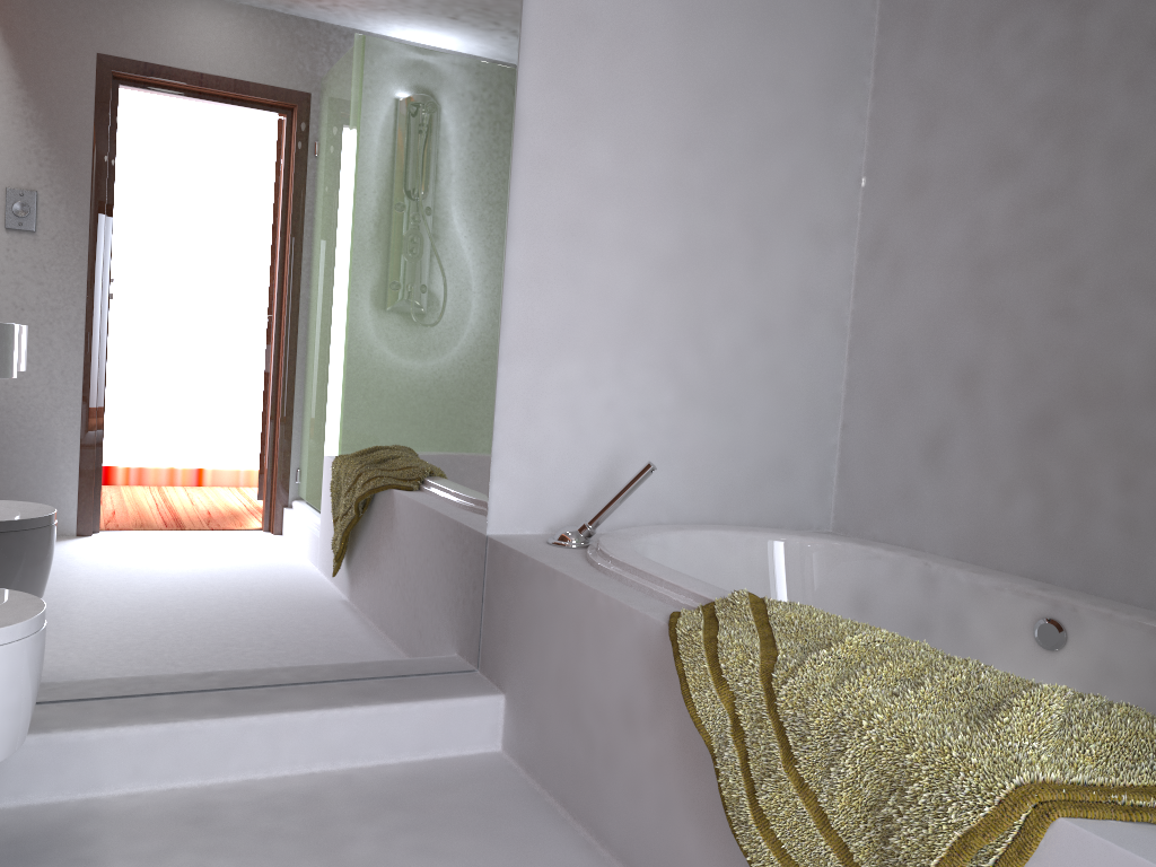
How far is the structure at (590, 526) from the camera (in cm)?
230.8
